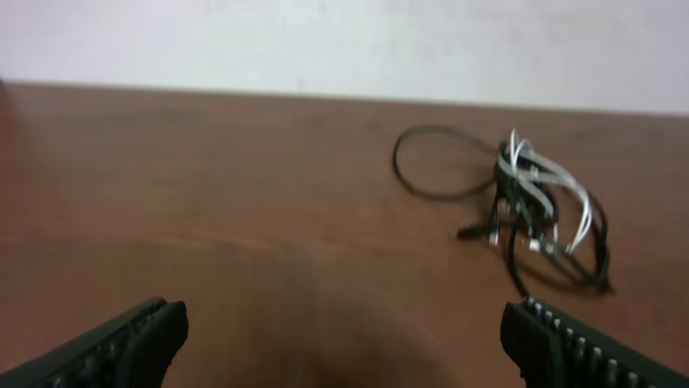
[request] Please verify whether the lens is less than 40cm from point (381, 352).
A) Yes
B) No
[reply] A) Yes
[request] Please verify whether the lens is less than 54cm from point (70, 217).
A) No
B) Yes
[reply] B) Yes
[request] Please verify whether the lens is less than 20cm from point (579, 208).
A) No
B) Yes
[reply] A) No
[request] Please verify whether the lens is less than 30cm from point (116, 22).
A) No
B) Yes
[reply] A) No
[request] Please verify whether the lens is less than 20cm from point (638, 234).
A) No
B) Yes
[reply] A) No
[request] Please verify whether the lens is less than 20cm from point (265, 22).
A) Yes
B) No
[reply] B) No
